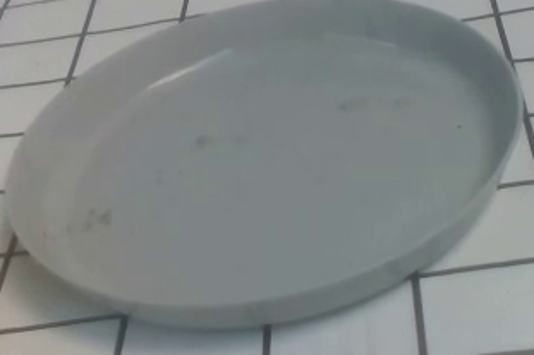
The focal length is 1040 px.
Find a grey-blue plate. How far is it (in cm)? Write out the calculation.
Location: (270, 162)
Opposite edges: (7, 224), (522, 105)
Apparent size = sqrt((522 - 7)^2 + (224 - 105)^2) = 529 px
True size: about 18.7 cm
Depth = focal length * true size / apparent size = 1040 * 18.7 / 529 = 36.8 cm
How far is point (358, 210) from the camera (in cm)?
36.6
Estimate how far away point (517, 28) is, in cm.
45.3
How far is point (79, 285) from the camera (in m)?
0.341
